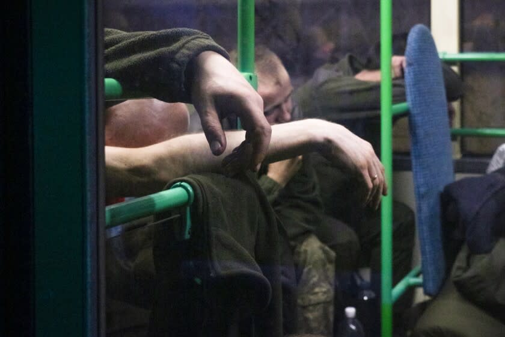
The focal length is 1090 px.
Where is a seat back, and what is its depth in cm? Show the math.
Pixel: (429, 150)
Endpoints: (422, 24), (434, 294)
Span in the image = √((434 − 422)² + (294 − 24)²) = 270 px
True span ≈ 62.0 cm
Depth = focal length × true span / span in the image = 1090 × 62.0 / 270 = 250.3 cm
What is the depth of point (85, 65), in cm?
124.4
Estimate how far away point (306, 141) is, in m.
1.405
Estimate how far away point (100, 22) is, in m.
1.257
